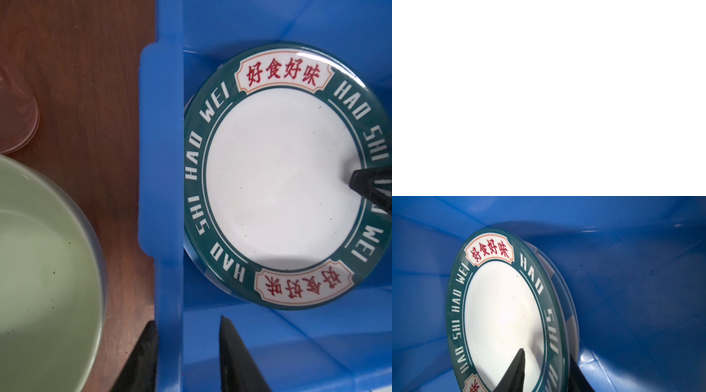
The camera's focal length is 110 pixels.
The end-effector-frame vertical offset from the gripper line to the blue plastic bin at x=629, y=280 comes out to six centimetres up.
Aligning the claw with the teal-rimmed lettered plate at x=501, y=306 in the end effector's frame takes five centimetres to the left and one centimetre up.
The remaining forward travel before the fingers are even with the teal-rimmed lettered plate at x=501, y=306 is five centimetres.
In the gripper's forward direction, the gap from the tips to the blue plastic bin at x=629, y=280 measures two centimetres.
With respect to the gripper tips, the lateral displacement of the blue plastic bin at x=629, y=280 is seven centimetres to the right.
